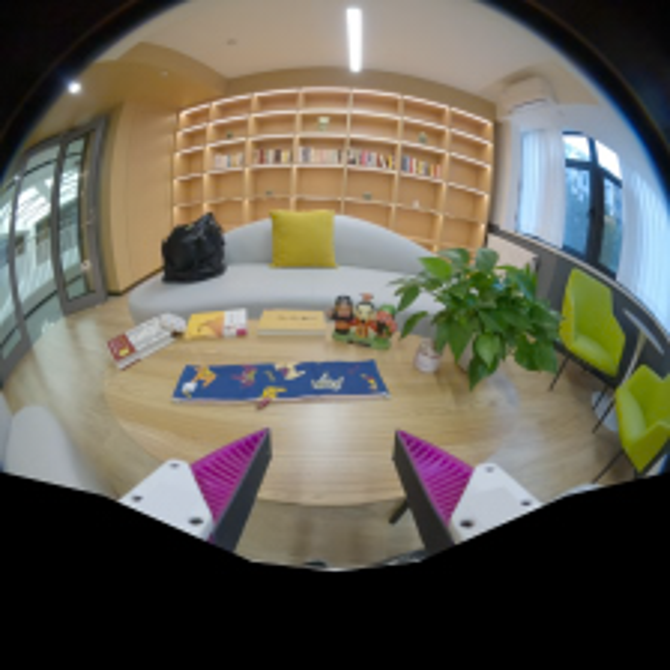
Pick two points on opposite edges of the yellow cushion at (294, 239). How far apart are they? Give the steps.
True span ~ 37.0 cm
Endpoints: (273, 239), (333, 239)
Apparent span = 333 - 273 = 60 px
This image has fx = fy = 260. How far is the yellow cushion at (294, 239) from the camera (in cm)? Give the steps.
Depth = focal length * true span / apparent span = 260 * 37.0 / 60 = 160.3 cm
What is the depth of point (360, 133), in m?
2.29
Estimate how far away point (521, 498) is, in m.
0.06
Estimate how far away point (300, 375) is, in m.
0.62
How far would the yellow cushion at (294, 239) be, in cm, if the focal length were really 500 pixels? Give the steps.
Depth = focal length * true span / apparent span = 500 * 37.0 / 60 = 308.3 cm
